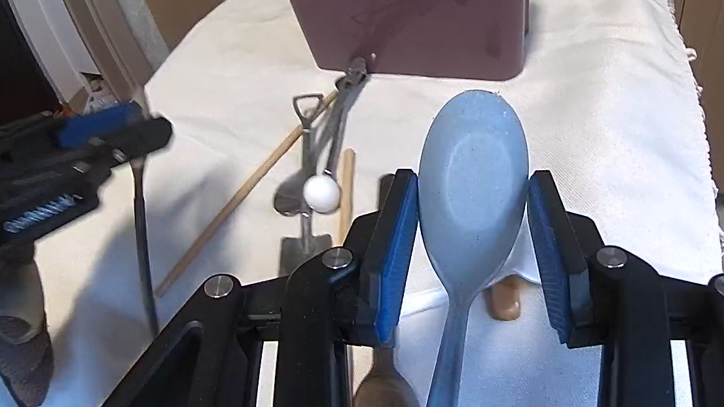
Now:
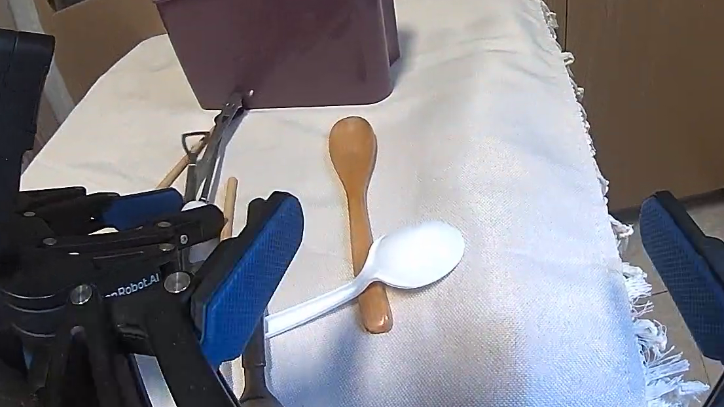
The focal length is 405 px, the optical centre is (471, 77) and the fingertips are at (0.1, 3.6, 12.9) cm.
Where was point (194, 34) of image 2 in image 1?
out of view
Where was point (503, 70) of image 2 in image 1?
[633, 63]
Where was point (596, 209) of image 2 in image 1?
[709, 219]
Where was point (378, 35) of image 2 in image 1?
[517, 16]
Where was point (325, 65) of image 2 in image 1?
[456, 37]
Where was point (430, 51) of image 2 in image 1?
[559, 30]
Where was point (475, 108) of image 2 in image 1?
[607, 102]
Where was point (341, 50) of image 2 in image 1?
[473, 23]
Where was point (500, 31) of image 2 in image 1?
[629, 18]
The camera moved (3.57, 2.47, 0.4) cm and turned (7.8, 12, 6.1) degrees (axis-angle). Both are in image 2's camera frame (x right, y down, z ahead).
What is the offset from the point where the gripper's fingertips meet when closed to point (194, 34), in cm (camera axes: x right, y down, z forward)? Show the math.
Match in image 1: out of view, so can't triangulate
Depth by eye: about 24.9 cm
Right of the camera: about -20.6 cm
Down from the camera: about -3.2 cm
Offset = (right, down, depth) - fingertips = (-20.6, -3.2, 24.9) - (0.1, 3.6, 12.9) = (-20.7, -6.8, 12.0) cm
Between the fingers? no
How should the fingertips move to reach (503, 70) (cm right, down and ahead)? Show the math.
Match in image 1: (633, 63)
Lens distortion: too large to triangulate
Depth by eye: about 29.0 cm
Right of the camera = (x - centre x) * depth / focal length = (503 - 471) * 29.0 / 405 = 2.3 cm
Down from the camera = (y - centre y) * depth / focal length = (70 - 77) * 29.0 / 405 = -0.5 cm
Offset = (right, down, depth) - fingertips = (2.3, -0.5, 29.0) - (0.1, 3.6, 12.9) = (2.2, -4.1, 16.1) cm
Between the fingers? no
